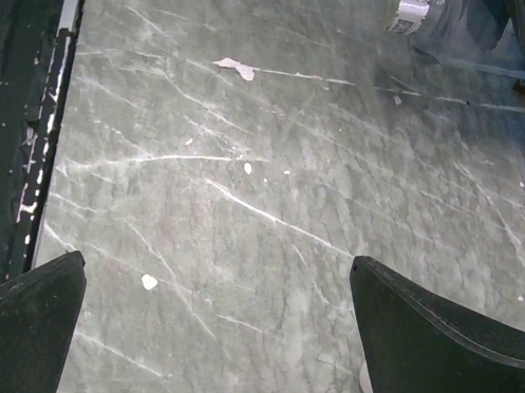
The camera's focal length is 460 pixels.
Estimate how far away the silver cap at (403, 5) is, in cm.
30.7
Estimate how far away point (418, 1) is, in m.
0.30
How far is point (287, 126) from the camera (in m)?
0.35
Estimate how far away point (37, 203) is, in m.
0.30
